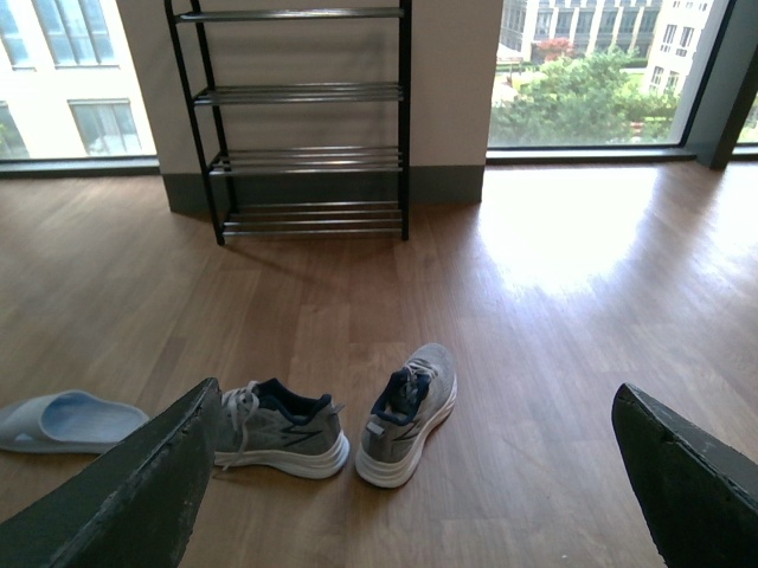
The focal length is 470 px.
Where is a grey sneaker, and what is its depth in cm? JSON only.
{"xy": [417, 399], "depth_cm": 64.3}
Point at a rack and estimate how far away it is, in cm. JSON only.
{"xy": [316, 215], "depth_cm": 137.0}
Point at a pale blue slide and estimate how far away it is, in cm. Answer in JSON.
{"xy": [72, 420], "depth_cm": 70.3}
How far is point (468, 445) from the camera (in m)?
0.700
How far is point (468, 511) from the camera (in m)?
0.616
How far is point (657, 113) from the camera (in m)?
1.718
